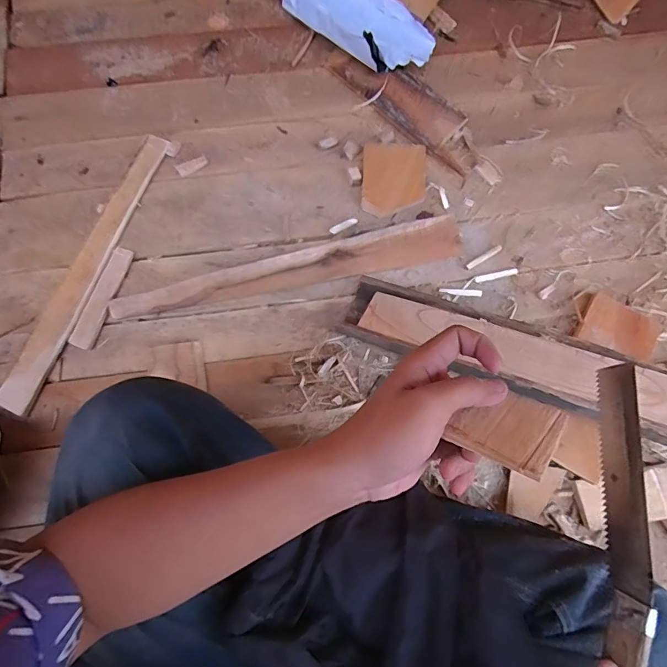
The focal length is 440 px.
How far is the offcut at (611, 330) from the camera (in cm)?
59.6
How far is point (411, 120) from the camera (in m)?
0.676
